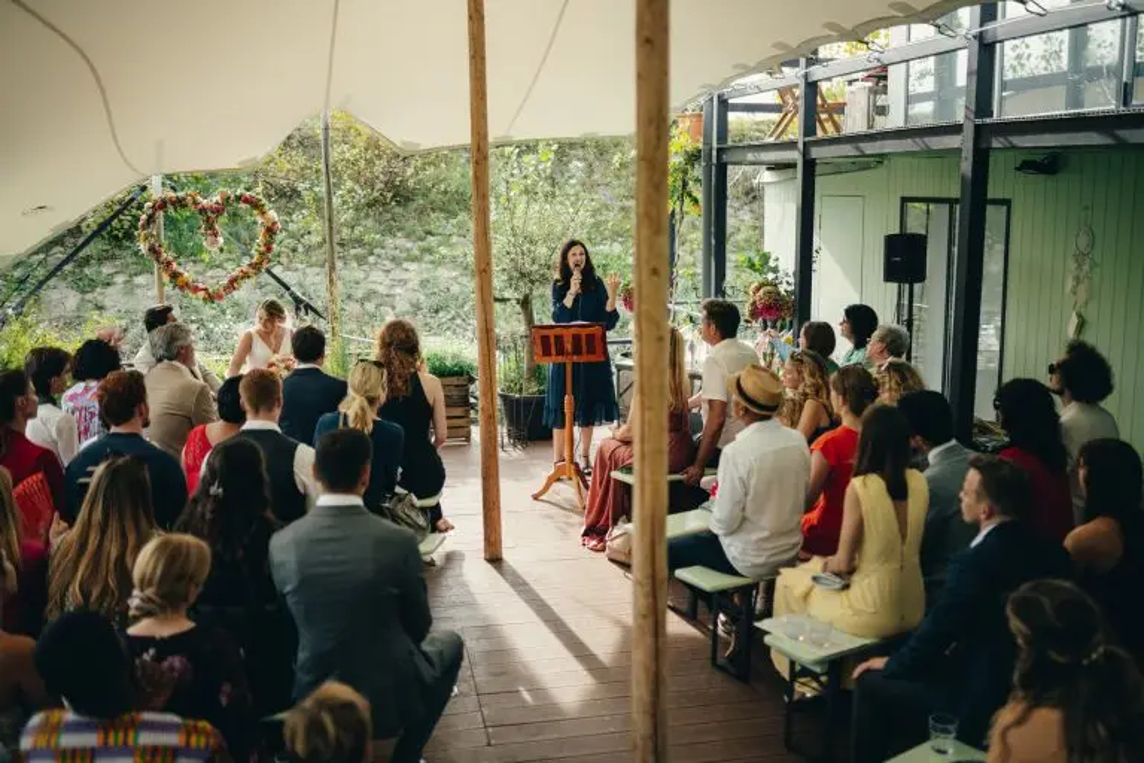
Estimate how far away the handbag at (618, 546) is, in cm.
626.2
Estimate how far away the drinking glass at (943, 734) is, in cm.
306.8
